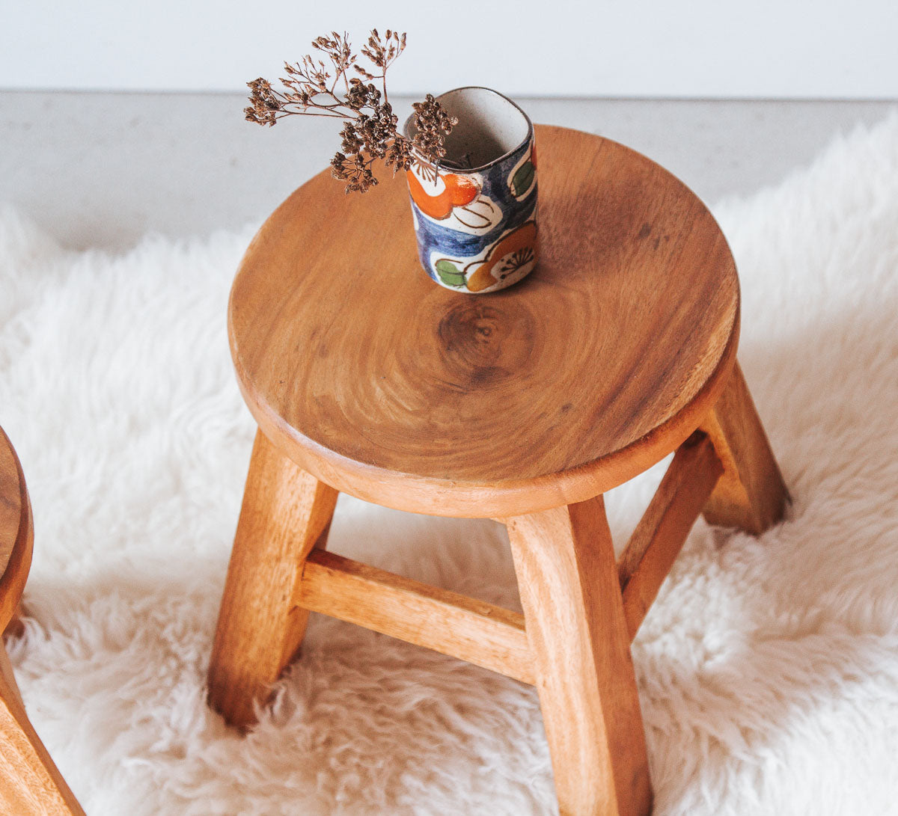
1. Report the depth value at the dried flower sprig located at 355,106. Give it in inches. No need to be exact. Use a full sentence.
The camera sees the dried flower sprig located at 355,106 at a depth of 27 in.
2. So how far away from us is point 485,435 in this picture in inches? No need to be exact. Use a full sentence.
By my estimate, point 485,435 is 27 in from the camera.
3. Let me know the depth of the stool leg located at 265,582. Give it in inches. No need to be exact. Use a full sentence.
The stool leg located at 265,582 lies at roughly 33 in from the camera.
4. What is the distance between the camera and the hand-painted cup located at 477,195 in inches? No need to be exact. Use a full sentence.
The distance between the lens and the hand-painted cup located at 477,195 is 28 in.
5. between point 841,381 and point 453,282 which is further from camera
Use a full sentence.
Of point 841,381 and point 453,282, the one sitting further away is point 841,381.
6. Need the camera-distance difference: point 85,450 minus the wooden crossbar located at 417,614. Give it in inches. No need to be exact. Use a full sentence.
Along the optical axis, point 85,450 is offset behind the wooden crossbar located at 417,614 by 10 in.
